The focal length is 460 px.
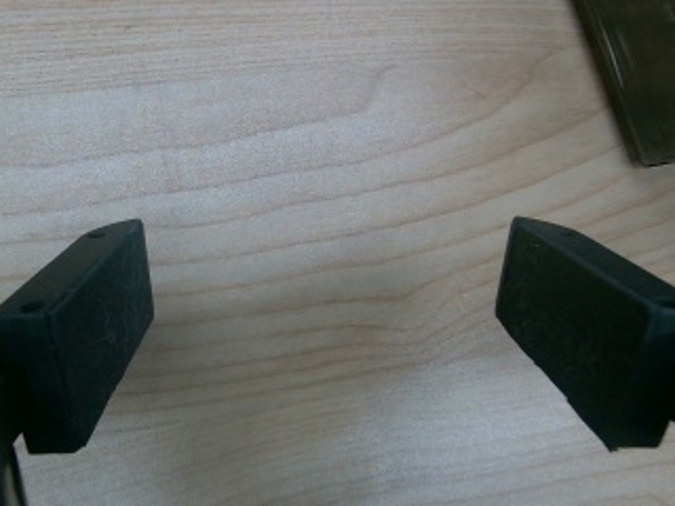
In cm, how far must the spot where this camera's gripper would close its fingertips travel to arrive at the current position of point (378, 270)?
1.7

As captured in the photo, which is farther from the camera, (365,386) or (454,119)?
(454,119)

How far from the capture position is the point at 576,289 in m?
0.078

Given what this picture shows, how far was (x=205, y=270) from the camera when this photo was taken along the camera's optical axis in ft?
0.371

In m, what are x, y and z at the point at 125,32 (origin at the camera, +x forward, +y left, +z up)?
(0.120, 0.058, 0.060)

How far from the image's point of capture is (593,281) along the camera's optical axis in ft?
0.245

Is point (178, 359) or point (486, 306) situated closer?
point (178, 359)

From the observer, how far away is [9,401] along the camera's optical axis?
62 mm

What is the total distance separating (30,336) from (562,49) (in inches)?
6.65

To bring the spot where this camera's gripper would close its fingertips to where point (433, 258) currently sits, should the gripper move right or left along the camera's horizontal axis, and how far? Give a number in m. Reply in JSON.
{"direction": "right", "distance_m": 0.027}

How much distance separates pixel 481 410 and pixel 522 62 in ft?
0.353

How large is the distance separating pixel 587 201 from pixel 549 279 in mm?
75

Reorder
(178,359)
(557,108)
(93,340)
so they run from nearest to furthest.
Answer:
(93,340) < (178,359) < (557,108)

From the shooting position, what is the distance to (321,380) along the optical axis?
0.378 feet

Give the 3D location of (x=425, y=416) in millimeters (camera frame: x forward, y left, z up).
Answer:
(120, -22, -42)

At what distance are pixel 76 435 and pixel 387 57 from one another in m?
0.125

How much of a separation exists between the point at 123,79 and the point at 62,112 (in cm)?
1.8

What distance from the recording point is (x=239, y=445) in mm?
107

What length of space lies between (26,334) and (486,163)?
0.407ft

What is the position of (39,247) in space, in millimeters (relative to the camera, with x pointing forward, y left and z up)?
(104, 72, 1)

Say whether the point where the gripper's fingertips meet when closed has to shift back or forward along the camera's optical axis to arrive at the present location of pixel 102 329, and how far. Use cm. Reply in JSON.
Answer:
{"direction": "back", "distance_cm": 3.6}

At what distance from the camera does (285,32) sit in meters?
0.132

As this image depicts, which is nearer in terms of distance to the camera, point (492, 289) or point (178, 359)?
point (178, 359)

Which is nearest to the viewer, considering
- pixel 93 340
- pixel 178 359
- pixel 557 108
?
pixel 93 340

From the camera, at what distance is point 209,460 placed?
105 mm

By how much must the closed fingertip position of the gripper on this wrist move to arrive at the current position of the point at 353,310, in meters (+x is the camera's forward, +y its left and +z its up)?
(0.009, -0.004, -0.013)

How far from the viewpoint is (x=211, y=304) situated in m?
0.112
